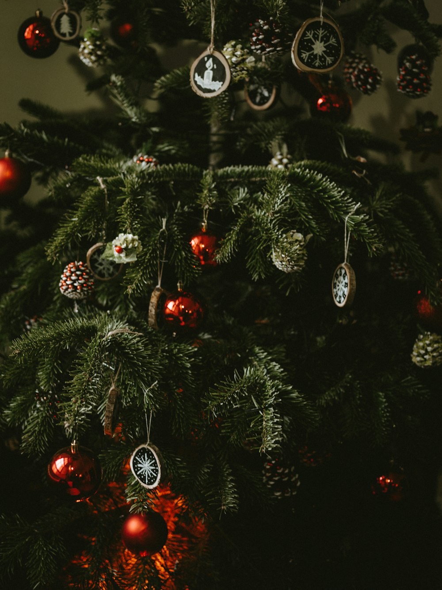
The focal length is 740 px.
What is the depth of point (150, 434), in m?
0.87
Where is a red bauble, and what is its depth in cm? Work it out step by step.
Location: (75, 472)
Endpoints: (56, 452), (95, 492)
Size in pixels = √((95 − 56)² + (492 − 452)²) = 56 px
Actual size ≈ 6.1 cm
Depth = focal length × actual size / size in pixels = 740 × 6.1 / 56 = 80.6 cm
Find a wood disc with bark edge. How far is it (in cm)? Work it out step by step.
Location: (301, 39)
Endpoints: (303, 71), (330, 21)
Size in pixels = √((330 − 303)² + (71 − 21)²) = 57 px
Actual size ≈ 6.3 cm
Depth = focal length × actual size / size in pixels = 740 × 6.3 / 57 = 81.8 cm
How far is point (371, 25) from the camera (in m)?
1.02
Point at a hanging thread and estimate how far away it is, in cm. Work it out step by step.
Location: (164, 252)
Endpoints: (158, 287), (164, 217)
Size in pixels = √((164 − 158)² + (287 − 217)²) = 70 px
Actual size ≈ 8.4 cm
Depth = focal length × actual size / size in pixels = 740 × 8.4 / 70 = 88.8 cm
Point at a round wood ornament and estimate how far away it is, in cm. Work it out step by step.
Location: (318, 46)
Endpoints: (306, 71), (328, 19)
Size in pixels = √((328 − 306)² + (71 − 19)²) = 56 px
Actual size ≈ 6.2 cm
Depth = focal length × actual size / size in pixels = 740 × 6.2 / 56 = 81.9 cm
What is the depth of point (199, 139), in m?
1.16
